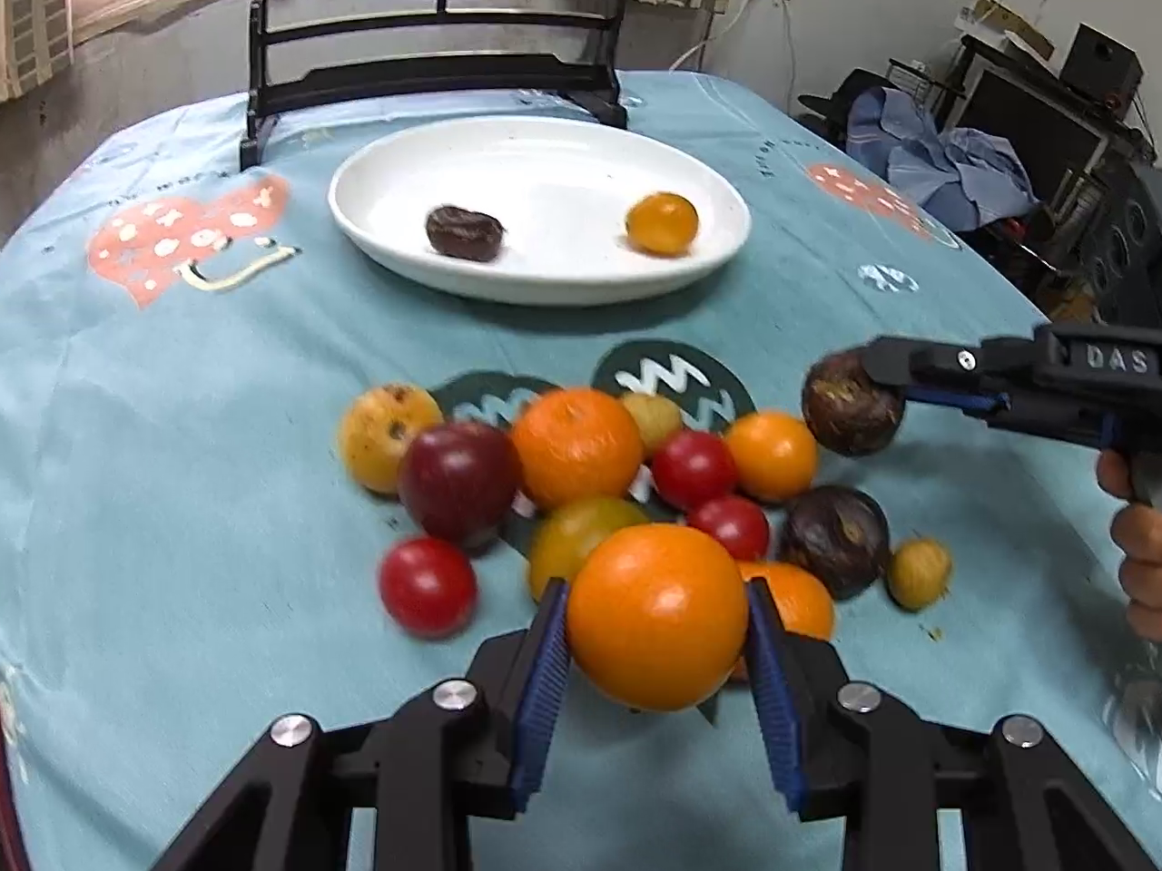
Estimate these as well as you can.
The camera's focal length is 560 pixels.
Question: To slide the shrivelled brown fruit @ 853,419 to the horizontal centre of the photo, which way should it move, right or left?
Answer: Left.

Question: Seen through the back of a slide of this image, which side holds the shrivelled brown fruit @ 853,419, left or right?
Answer: Left.

